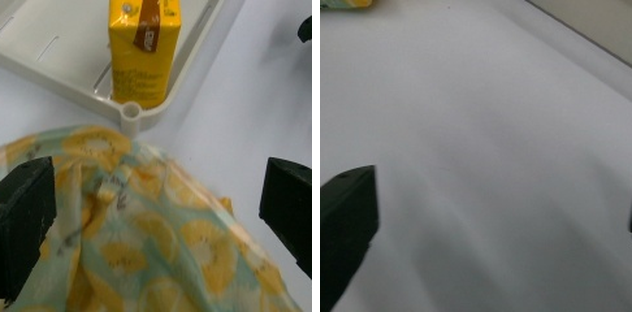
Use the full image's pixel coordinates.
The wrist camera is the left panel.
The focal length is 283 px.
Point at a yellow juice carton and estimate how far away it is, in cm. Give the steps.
Pixel: (144, 48)
Endpoints: (112, 54), (173, 54)
Apparent span = 173 - 112 = 61 px
True span ≈ 3.9 cm
Distance from the camera = focal length · true span / apparent span = 283 · 3.9 / 61 = 18.1 cm
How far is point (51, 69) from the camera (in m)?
0.268
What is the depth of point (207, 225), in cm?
17.7
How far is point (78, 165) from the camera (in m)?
0.167
